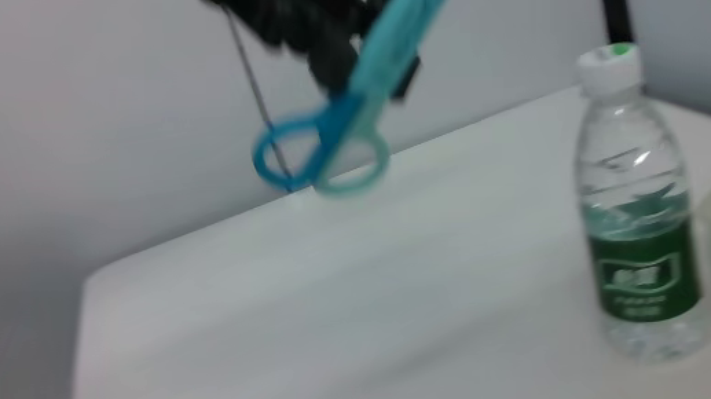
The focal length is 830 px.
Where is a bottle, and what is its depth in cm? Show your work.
Location: (631, 176)
Edge pixels: (609, 45), (661, 359)
Size in pixels = √((661 - 609)² + (359 - 45)²) = 318 px
Actual size ≈ 18.0 cm
Distance = focal length × actual size / size in pixels = 830 × 18.0 / 318 = 47.0 cm
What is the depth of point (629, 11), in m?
0.922
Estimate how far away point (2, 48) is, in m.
0.774
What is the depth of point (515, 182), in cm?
76.2
